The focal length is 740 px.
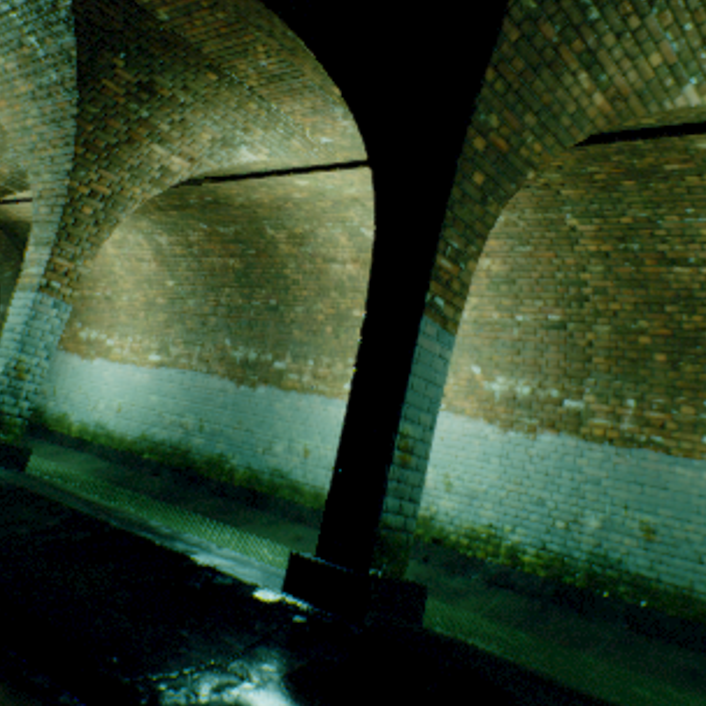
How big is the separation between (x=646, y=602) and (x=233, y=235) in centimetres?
787

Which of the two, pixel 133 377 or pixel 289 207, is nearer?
pixel 289 207

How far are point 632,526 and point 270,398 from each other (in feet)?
19.3

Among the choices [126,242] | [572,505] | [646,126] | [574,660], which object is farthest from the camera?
[126,242]

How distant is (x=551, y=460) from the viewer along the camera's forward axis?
9.40 meters

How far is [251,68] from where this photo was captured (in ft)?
23.6

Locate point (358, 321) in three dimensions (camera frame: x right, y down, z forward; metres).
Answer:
(0.08, -0.54, 11.50)

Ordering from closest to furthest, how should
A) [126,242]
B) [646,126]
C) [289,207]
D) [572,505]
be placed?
[646,126]
[572,505]
[289,207]
[126,242]

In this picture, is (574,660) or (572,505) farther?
(572,505)

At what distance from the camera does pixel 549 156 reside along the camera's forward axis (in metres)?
5.43

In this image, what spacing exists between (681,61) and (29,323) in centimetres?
675

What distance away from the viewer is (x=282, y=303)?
12483 mm

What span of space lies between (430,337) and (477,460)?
5.33m

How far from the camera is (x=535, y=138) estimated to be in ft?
17.1

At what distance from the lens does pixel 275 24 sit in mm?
6017

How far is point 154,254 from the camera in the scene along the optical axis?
1420 cm

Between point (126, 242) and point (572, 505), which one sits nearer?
point (572, 505)

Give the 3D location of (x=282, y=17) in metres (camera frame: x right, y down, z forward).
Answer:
(-0.54, -2.57, 5.32)

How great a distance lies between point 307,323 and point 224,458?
2667 millimetres

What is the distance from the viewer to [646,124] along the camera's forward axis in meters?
6.62

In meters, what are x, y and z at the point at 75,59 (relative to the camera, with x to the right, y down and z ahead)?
(-2.80, -2.96, 6.99)

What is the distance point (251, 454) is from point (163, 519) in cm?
187

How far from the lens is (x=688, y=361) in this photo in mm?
8579
